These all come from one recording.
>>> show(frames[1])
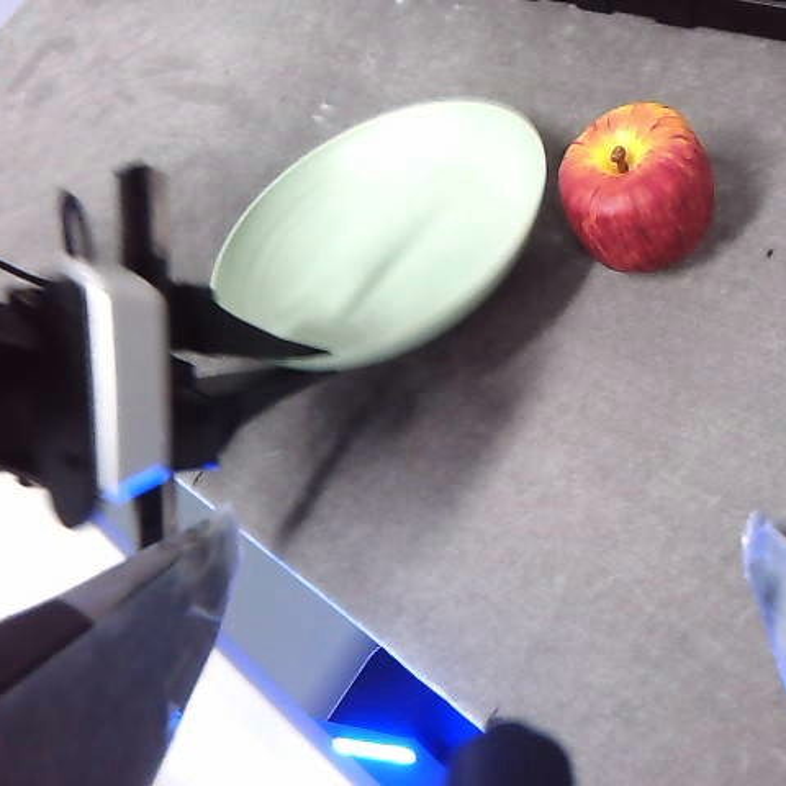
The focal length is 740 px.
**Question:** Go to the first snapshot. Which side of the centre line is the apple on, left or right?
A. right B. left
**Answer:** A. right

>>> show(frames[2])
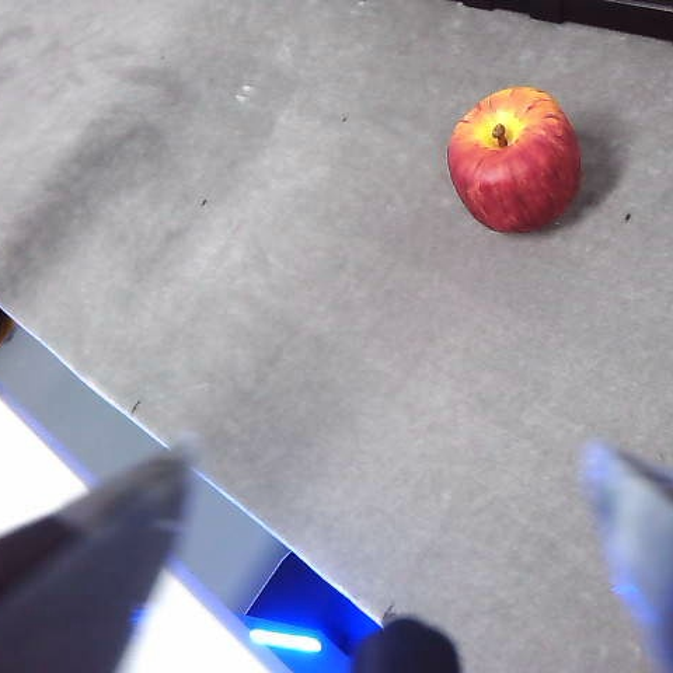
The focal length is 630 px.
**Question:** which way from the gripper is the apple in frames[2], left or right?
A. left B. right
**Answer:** B. right

